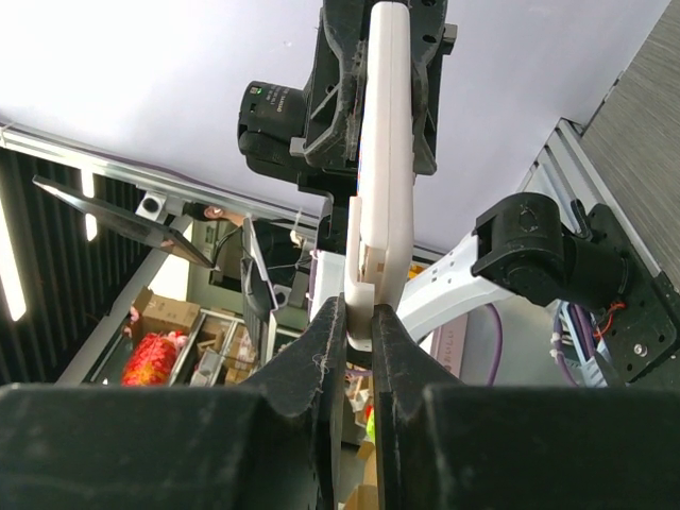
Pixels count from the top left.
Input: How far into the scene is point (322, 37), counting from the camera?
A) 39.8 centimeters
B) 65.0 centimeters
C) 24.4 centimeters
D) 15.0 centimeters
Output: C
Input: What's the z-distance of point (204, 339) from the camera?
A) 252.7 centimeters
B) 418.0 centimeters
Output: B
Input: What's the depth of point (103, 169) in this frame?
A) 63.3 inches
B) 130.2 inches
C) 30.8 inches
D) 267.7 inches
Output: C
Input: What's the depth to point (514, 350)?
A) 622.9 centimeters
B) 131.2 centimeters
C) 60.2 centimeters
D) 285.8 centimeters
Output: C
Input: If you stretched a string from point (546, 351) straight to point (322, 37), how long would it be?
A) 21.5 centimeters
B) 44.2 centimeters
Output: B
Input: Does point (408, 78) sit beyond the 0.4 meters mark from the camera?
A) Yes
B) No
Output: B
